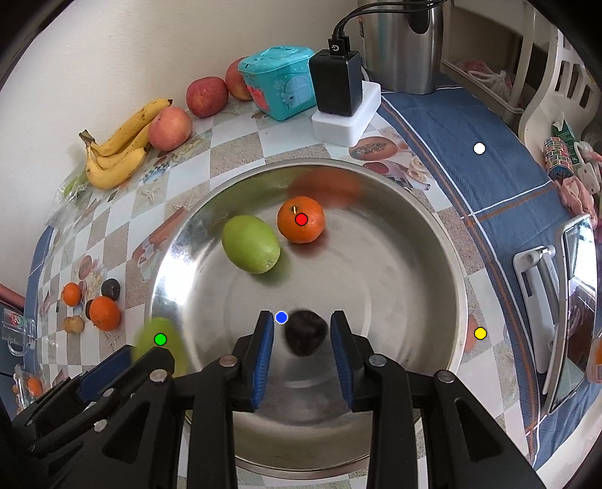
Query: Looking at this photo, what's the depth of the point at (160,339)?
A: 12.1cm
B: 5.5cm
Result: A: 12.1cm
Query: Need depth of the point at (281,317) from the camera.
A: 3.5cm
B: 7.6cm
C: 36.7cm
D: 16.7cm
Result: D: 16.7cm
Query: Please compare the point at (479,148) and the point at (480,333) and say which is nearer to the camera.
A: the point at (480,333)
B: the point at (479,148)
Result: A: the point at (480,333)
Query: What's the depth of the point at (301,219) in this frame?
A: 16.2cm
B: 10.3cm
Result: A: 16.2cm
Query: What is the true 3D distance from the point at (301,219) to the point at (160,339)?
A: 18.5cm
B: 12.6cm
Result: B: 12.6cm
